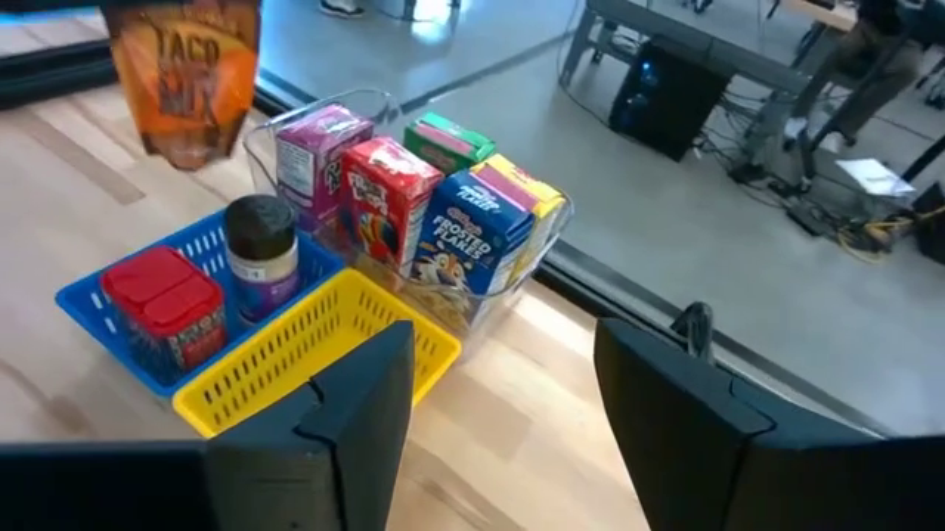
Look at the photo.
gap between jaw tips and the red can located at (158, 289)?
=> approximately 0.275 metres
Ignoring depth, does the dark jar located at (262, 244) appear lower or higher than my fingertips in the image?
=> higher
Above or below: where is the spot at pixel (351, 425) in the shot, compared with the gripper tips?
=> below
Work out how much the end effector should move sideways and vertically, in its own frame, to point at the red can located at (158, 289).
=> left 0.203 metres; down 0.064 metres
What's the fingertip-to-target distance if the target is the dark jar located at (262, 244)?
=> approximately 0.249 metres
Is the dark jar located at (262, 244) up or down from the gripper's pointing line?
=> down
